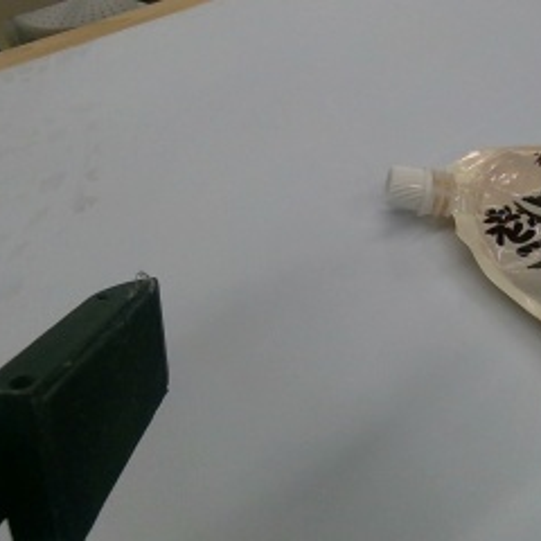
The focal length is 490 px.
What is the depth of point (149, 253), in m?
0.215
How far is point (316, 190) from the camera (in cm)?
23.2
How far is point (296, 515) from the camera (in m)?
0.143
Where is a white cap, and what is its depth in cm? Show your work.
Position in the image: (409, 179)
Edge pixels: (386, 191), (431, 191)
Apparent size = 431 - 386 = 45 px
True size ≈ 1.8 cm
Depth = focal length * true size / apparent size = 490 * 1.8 / 45 = 19.6 cm
